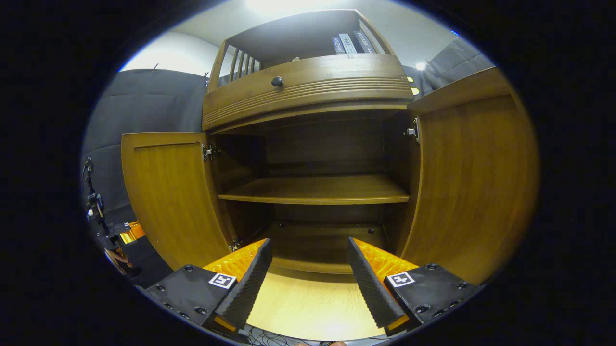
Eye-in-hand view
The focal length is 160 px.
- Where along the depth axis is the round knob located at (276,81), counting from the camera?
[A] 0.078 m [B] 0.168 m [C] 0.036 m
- B
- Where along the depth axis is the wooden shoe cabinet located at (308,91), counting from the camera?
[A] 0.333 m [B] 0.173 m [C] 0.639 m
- B
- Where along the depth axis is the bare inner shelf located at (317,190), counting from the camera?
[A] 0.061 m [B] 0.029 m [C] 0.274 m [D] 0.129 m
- C
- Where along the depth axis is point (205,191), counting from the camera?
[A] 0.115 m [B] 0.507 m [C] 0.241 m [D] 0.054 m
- C
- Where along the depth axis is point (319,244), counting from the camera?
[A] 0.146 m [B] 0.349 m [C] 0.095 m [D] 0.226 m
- B
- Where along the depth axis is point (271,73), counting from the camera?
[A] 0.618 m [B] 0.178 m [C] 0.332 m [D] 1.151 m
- B
